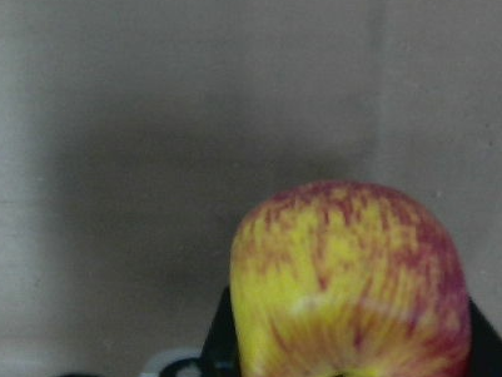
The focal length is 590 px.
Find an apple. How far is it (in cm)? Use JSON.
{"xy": [351, 299], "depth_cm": 11.6}
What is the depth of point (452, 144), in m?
0.18
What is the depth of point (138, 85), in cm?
17.9
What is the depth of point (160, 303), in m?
0.20
